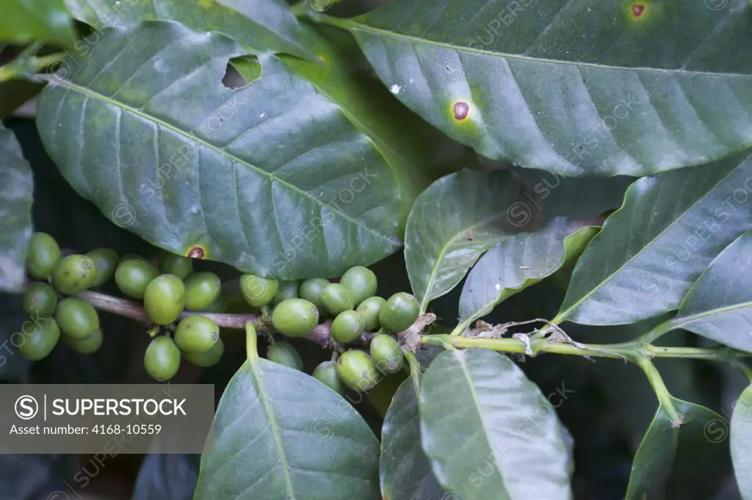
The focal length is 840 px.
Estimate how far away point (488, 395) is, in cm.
23.1
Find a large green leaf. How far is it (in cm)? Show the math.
Pixel: (220, 156)
Endpoints: (45, 87), (398, 228)
Apparent span = sqrt((398 - 45)**2 + (228 - 87)**2) = 380 px
Physical span ~ 11.5 cm
Depth = focal length * physical span / apparent span = 840 * 11.5 / 380 = 25.4 cm
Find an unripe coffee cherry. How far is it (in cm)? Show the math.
Pixel: (164, 299)
Endpoints: (158, 324), (170, 274)
Apparent span = sqrt((170 - 158)**2 + (324 - 274)**2) = 51 px
Physical span ~ 1.5 cm
Depth = focal length * physical span / apparent span = 840 * 1.5 / 51 = 24.7 cm
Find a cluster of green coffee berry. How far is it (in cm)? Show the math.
Pixel: (129, 283)
Endpoints: (27, 288), (218, 327)
Apparent span = sqrt((218 - 27)**2 + (327 - 288)**2) = 195 px
Physical span ~ 5.8 cm
Depth = focal length * physical span / apparent span = 840 * 5.8 / 195 = 25.0 cm
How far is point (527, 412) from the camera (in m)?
0.226
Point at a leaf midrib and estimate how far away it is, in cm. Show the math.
Pixel: (212, 147)
Endpoints: (50, 84), (389, 240)
Apparent span = sqrt((389 - 50)**2 + (240 - 84)**2) = 373 px
Physical span ~ 11.2 cm
Depth = focal length * physical span / apparent span = 840 * 11.2 / 373 = 25.2 cm
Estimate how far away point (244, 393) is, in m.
0.257
